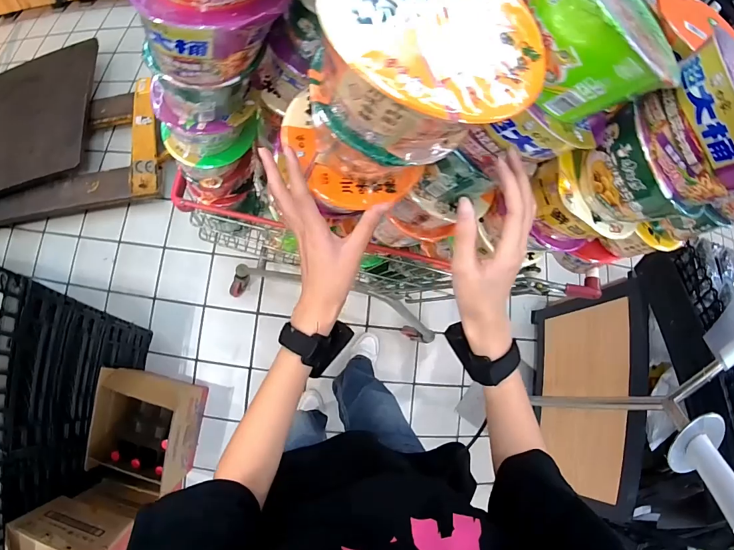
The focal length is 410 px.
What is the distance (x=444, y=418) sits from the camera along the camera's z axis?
59.39 inches

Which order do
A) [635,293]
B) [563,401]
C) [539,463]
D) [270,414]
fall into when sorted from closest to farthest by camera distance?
[539,463]
[270,414]
[635,293]
[563,401]

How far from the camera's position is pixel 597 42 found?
0.668ft

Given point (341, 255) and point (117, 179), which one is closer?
point (341, 255)

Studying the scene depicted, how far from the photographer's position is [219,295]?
1.437 metres

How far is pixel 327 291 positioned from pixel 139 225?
1416 mm

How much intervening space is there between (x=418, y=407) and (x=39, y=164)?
1.774 meters

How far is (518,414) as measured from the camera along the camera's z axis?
0.392 metres

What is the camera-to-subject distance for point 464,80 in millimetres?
205

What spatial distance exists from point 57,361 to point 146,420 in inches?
23.33

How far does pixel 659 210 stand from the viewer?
0.309 meters

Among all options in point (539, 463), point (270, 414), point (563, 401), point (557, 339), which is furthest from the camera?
point (557, 339)

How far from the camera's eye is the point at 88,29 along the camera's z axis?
1614mm

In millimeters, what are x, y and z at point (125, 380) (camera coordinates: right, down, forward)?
(-702, 316, 1020)

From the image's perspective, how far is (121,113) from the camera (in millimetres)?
1488

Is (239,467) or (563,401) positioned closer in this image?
(239,467)

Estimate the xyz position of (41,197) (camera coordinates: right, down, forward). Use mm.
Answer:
(-1424, -338, 1356)

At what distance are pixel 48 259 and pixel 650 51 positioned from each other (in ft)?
6.405

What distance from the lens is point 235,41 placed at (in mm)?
291

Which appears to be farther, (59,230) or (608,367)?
(59,230)

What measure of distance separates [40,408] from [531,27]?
1.049 metres

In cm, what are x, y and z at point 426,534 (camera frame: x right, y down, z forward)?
(5.2, 21.1, 28.3)

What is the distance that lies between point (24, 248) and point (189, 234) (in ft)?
2.690
